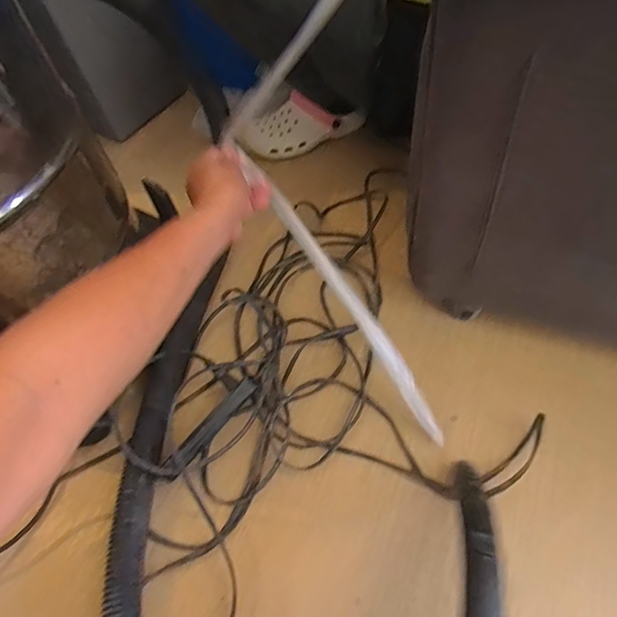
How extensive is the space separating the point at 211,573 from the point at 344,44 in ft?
2.359

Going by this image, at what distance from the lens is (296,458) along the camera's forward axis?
1.820ft

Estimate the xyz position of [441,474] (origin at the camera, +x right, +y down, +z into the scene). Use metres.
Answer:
(0.151, 0.187, 0.531)

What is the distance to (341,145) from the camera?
32.28 inches

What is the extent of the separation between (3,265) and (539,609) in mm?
593

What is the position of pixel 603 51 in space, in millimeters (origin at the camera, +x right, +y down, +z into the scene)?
(198, -173, 296)

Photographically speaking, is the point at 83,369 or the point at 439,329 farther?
the point at 439,329

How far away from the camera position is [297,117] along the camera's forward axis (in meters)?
0.818

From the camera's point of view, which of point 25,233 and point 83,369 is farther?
point 25,233

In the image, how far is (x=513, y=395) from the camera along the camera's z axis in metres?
0.571

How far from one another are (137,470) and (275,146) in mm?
555

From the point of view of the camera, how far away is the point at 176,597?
500 millimetres

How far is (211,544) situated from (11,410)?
0.339 meters

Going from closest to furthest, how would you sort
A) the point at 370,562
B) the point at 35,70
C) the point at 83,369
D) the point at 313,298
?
the point at 83,369
the point at 35,70
the point at 370,562
the point at 313,298

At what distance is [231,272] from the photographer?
70.8 centimetres

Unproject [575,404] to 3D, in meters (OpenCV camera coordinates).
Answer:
(0.321, 0.115, 0.553)

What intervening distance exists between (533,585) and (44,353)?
493 millimetres

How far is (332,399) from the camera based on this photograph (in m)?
0.599

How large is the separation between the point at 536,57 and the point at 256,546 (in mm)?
521

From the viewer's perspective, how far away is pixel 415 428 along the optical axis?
0.570 m

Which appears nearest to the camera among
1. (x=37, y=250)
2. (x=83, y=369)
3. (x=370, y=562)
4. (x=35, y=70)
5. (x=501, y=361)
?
(x=83, y=369)

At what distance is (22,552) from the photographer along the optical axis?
21.23 inches

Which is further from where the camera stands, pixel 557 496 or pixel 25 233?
pixel 557 496
